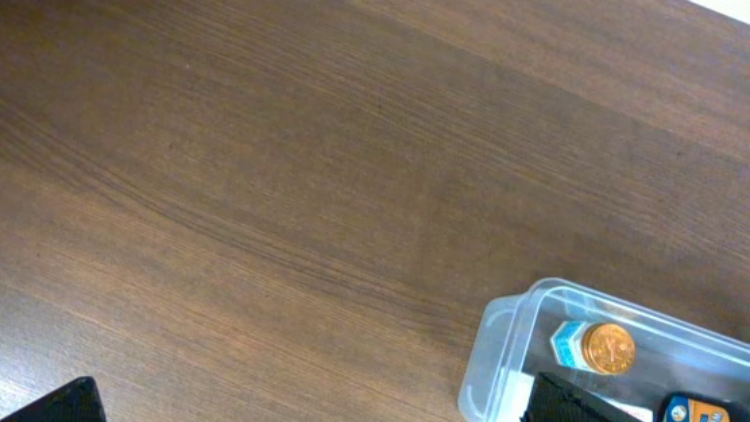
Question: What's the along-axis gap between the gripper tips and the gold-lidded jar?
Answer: Approximately 8.0 inches

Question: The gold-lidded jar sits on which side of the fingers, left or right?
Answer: Right

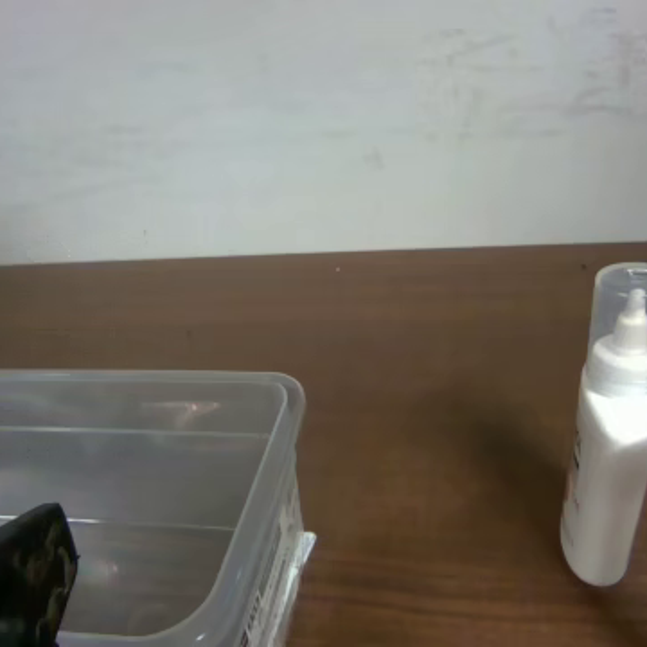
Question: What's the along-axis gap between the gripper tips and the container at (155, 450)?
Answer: Approximately 6.7 inches

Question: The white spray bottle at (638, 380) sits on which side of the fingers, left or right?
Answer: Right

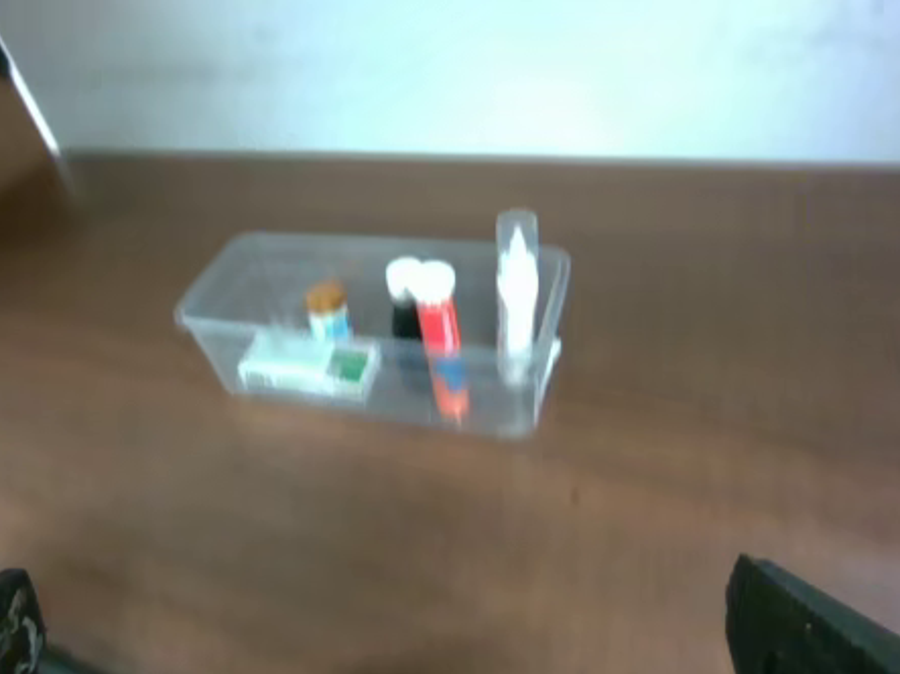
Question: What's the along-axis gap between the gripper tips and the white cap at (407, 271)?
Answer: Approximately 17.1 inches

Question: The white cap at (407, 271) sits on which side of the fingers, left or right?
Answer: Right

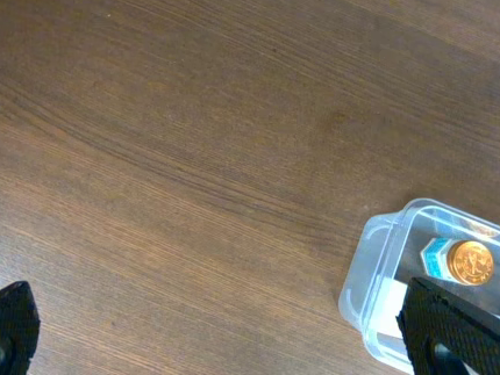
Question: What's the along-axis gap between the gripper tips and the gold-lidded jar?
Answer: Approximately 7.8 inches

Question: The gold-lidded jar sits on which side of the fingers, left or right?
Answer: Right

